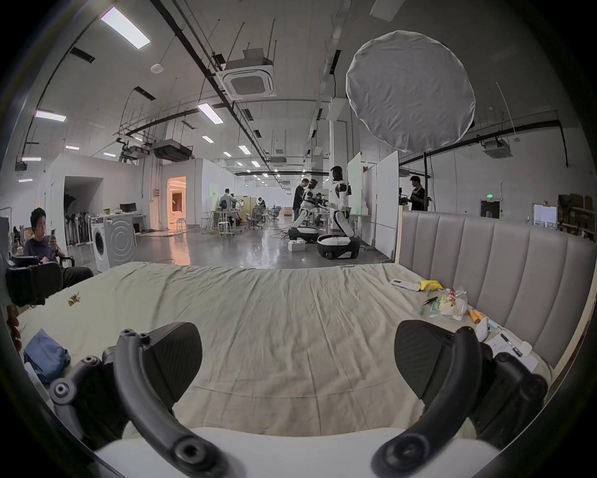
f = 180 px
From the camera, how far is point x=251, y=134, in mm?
About 6522mm.
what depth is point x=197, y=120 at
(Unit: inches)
About 201.2in.
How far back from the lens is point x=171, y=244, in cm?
About 396.8cm.
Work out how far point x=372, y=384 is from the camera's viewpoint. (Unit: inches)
About 10.5in.
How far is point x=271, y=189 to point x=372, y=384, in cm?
About 729.5cm.
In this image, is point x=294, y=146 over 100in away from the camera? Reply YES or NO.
YES.
